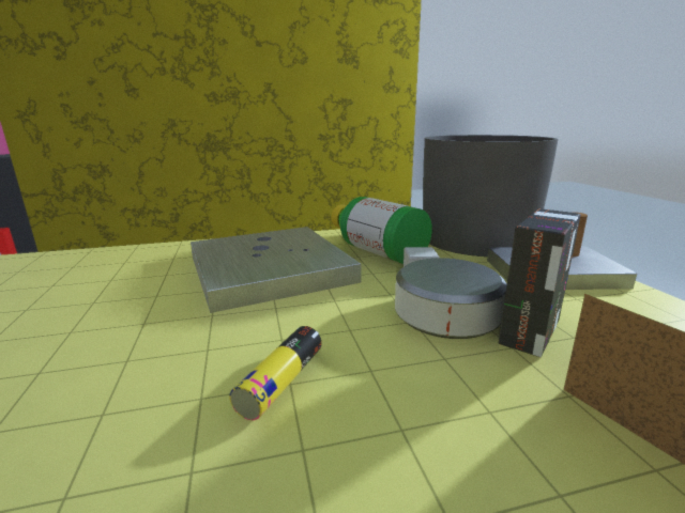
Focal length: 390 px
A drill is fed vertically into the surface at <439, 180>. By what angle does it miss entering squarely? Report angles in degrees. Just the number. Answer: 88
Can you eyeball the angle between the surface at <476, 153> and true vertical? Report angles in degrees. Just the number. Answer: 0
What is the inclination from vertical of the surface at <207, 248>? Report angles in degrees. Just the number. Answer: 90
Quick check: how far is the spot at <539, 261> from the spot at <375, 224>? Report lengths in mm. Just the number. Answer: 199
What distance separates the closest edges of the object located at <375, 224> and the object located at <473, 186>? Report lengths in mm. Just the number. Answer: 31
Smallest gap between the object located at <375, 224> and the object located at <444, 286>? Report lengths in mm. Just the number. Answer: 58
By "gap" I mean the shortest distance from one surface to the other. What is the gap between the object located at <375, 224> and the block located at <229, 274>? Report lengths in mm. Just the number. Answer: 24
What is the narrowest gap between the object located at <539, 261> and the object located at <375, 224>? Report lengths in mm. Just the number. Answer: 132
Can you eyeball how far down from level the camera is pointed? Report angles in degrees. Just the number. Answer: 20
